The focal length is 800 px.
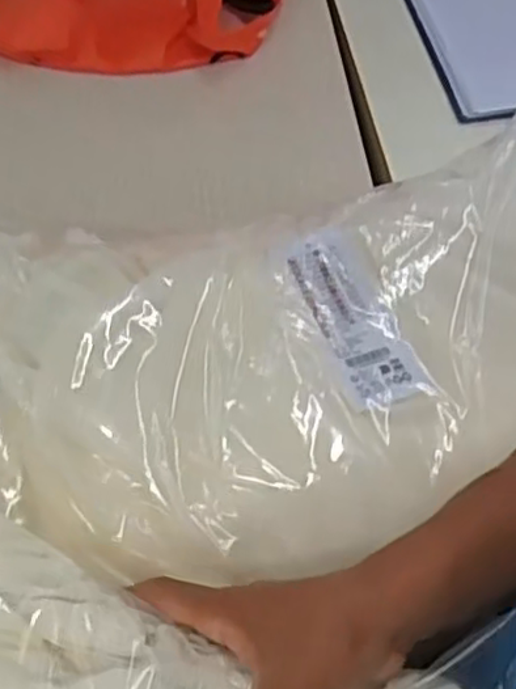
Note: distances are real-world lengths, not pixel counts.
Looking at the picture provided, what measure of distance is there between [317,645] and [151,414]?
155mm

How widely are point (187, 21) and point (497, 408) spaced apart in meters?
0.427

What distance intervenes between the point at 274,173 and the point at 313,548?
1.081ft

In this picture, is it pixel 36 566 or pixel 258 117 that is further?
pixel 258 117

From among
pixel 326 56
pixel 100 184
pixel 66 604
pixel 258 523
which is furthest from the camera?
pixel 326 56

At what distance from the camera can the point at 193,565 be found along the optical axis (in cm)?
42.6

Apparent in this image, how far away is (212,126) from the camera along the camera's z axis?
659 mm

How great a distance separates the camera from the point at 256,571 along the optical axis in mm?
426

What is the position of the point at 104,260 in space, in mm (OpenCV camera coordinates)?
(-95, -52, 490)

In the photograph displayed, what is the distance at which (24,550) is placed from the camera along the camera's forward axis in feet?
1.264

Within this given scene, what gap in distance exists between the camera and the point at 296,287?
1.629 feet

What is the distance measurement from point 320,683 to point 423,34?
1.870 ft

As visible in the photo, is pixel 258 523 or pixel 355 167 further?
pixel 355 167

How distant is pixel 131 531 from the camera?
0.428 m

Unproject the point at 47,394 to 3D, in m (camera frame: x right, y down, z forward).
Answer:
(-0.120, 0.029, 0.451)

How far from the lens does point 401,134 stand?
687mm

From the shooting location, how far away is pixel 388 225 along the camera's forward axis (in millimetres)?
509

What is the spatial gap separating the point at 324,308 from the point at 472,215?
10.9cm

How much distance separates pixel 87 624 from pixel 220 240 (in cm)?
25.2

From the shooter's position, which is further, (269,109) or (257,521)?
(269,109)

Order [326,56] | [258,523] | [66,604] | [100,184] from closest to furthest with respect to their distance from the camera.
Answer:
[66,604] < [258,523] < [100,184] < [326,56]

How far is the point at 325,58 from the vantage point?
2.295 feet

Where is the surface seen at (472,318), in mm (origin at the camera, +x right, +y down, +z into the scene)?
(128, -15, 492)
